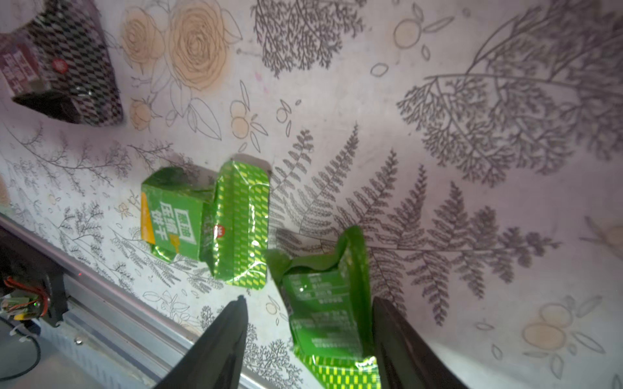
left/right + up/down from the tool axis to the green packet at (208, 223)
Use metres. Round it. Digits only. Count right and up as positive.
(-0.05, +0.02)

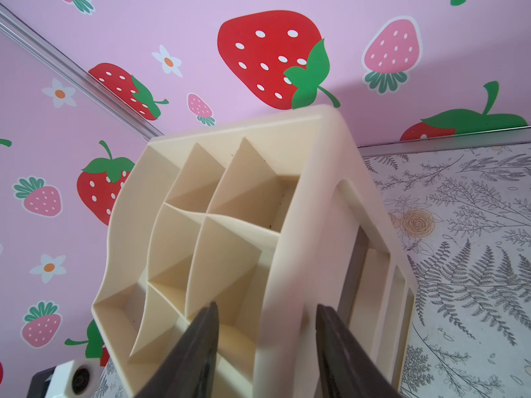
left/right + up/down from the tool axis to the divider at (193, 188)
Use metres. Round it. Digits only. Positive means right and up.
(-0.06, +0.01)

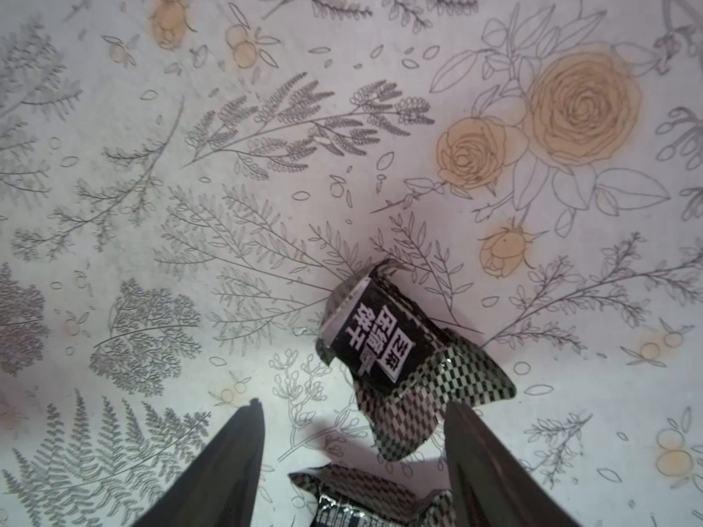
left/right + up/down from the tool axis to the black packet at (361, 500)
Use metres. Round it. Digits only. Count right and up as positive.
(+0.00, -0.06)

